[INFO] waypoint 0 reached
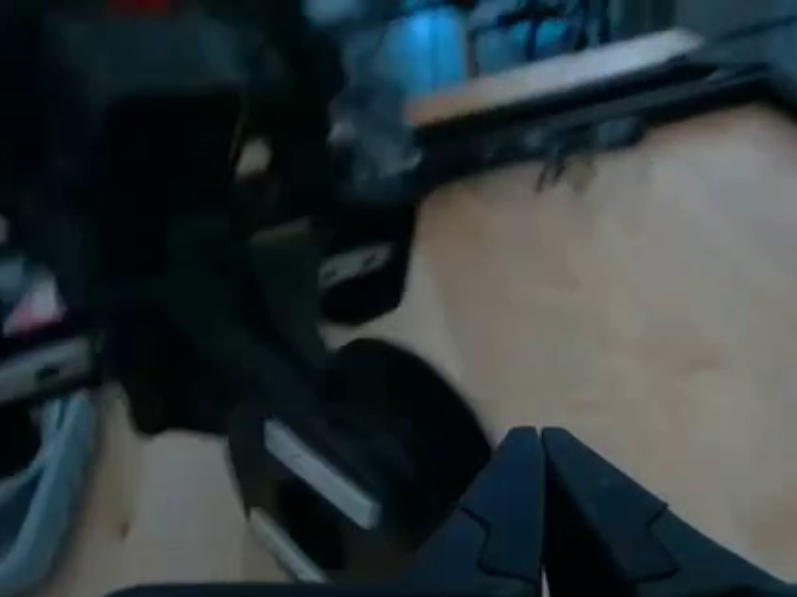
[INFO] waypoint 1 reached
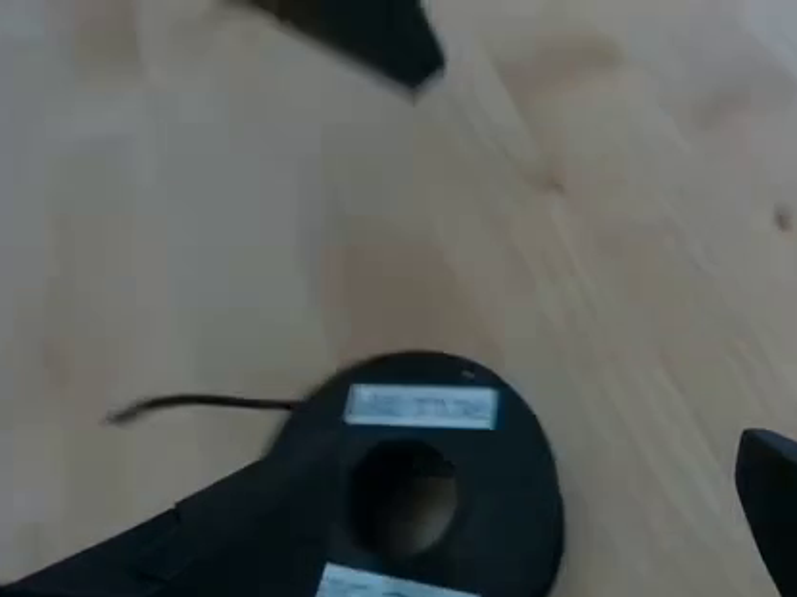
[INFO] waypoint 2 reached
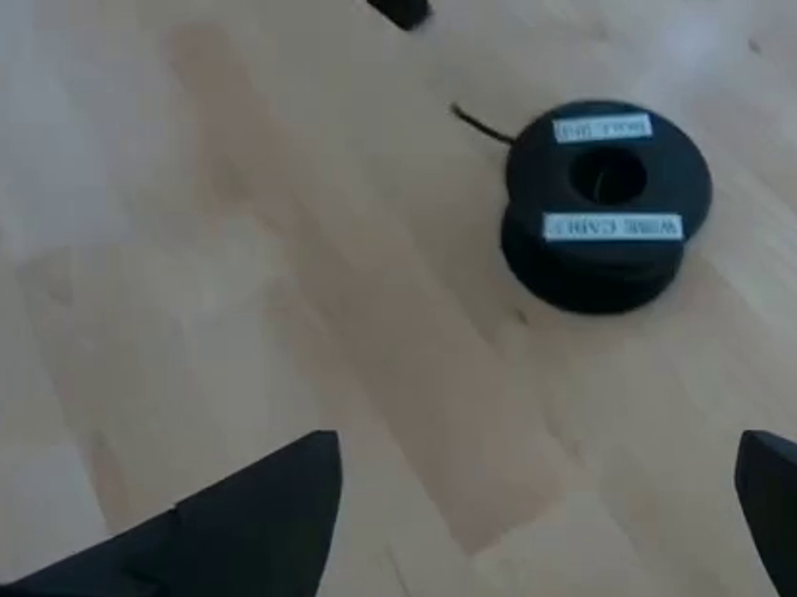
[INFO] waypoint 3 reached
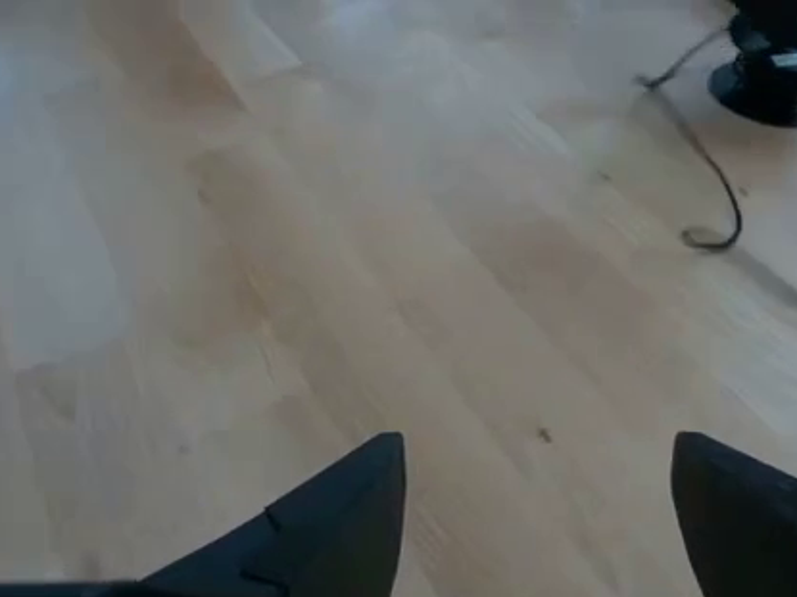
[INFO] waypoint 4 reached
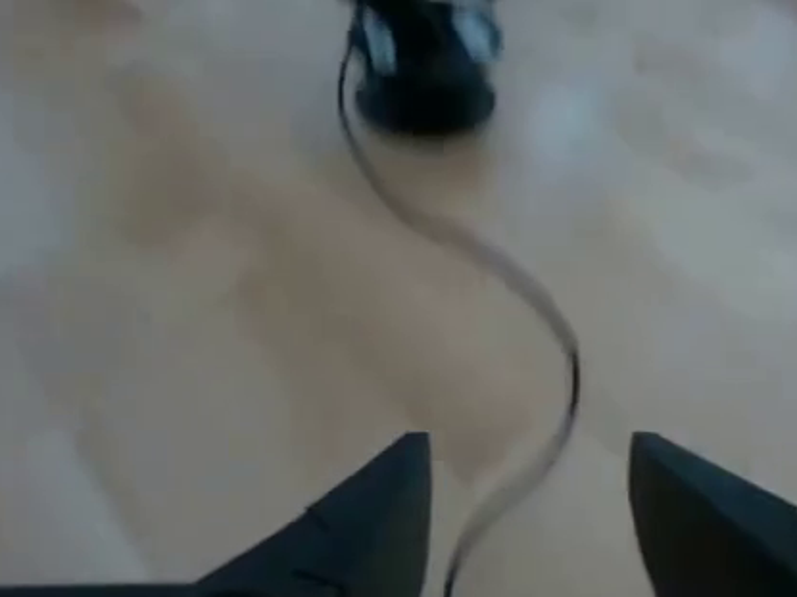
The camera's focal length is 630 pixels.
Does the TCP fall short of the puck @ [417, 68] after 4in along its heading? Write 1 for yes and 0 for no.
1
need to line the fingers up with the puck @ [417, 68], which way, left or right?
left
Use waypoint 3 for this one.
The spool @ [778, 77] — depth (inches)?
13.0
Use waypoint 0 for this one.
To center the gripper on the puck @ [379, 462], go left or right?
left
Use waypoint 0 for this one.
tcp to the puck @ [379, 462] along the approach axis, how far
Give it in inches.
0.9
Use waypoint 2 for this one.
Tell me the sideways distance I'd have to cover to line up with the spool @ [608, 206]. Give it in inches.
right 1.2
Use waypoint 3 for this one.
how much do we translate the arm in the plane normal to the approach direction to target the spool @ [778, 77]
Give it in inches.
right 5.9; up 2.9
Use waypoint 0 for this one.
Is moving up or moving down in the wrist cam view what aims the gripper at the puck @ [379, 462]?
down
